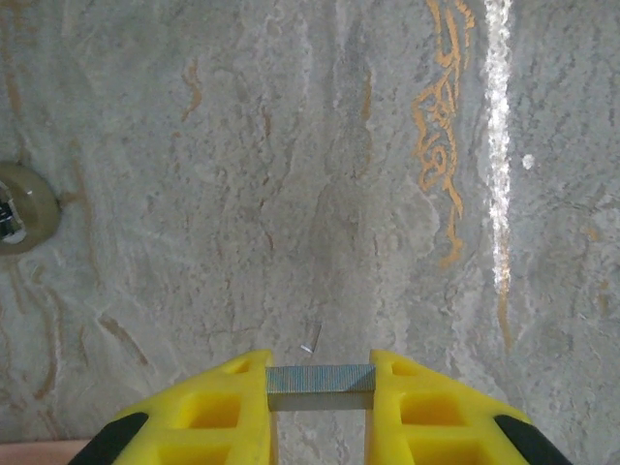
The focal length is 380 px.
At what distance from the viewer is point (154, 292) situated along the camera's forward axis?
12.7 centimetres

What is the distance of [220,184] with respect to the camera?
112 millimetres

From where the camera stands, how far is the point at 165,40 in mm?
98

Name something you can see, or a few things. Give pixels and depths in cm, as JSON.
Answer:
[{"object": "single loose staple", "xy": [311, 343], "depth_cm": 13.2}]

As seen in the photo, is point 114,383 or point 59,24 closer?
point 59,24

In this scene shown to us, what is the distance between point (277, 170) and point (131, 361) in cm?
9.1

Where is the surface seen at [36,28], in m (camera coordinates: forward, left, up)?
(0.099, 0.073, 0.054)

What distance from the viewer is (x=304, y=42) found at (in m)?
0.10

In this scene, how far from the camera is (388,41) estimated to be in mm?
97

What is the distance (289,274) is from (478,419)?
7.3 centimetres

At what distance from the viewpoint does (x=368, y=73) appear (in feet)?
0.33

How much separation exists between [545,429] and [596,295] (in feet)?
0.19

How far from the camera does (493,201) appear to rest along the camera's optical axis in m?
0.11

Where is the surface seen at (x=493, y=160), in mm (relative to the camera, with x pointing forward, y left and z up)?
(106, -50, 20)

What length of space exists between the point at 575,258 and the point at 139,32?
0.14m

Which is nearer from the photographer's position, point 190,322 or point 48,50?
point 48,50

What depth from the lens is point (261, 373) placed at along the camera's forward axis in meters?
0.08

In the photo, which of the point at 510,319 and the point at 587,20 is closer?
the point at 587,20
